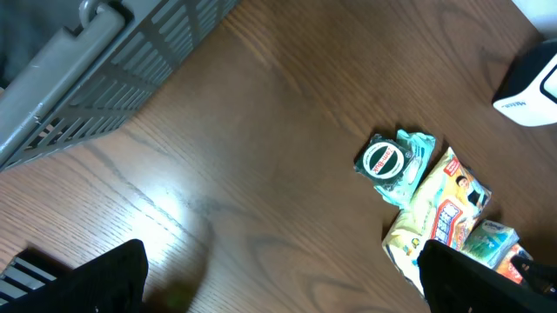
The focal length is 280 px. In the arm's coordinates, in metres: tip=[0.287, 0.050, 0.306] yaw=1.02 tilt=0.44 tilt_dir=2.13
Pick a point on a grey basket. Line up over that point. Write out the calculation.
Grey basket: pixel (124, 31)
Spot straight below the gripper: (233, 165)
Offset right in the picture ≈ -0.063 m
Offset up in the picture ≈ 0.089 m
Picture right, in the arm's axes = (cos(yaw), sin(yaw)) = (cos(1.02), sin(1.02)) = (0.523, 0.852)
Picture up, in the arm's axes = (-sin(yaw), cos(yaw)) = (-0.852, 0.523)
Move = offset right × picture right + offset up × picture up = -0.063 × (0.523, 0.852) + 0.089 × (-0.852, 0.523) = (-0.109, -0.007) m
Target = tip + move = (0.287, 0.050) + (-0.109, -0.007) = (0.178, 0.043) m
Distance to move = √((-0.109)² + (-0.007)²) = 0.109 m
Already lined up (within 0.02 m)? 0.109 ≥ 0.02, so no
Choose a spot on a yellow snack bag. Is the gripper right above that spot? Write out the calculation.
Yellow snack bag: pixel (451, 196)
Spot straight below the gripper: (233, 165)
Offset right in the picture ≈ 0.330 m
Offset up in the picture ≈ -0.047 m
Picture right, in the arm's axes = (cos(yaw), sin(yaw)) = (cos(1.02), sin(1.02)) = (0.523, 0.852)
Picture up, in the arm's axes = (-sin(yaw), cos(yaw)) = (-0.852, 0.523)
Move = offset right × picture right + offset up × picture up = 0.330 × (0.523, 0.852) + (-0.047) × (-0.852, 0.523) = (0.213, 0.257) m
Target = tip + move = (0.287, 0.050) + (0.213, 0.257) = (0.500, 0.307) m
Distance to move = √(0.213² + 0.257²) = 0.334 m
Lined up (within 0.02 m)? 0.334 ≥ 0.02, so no
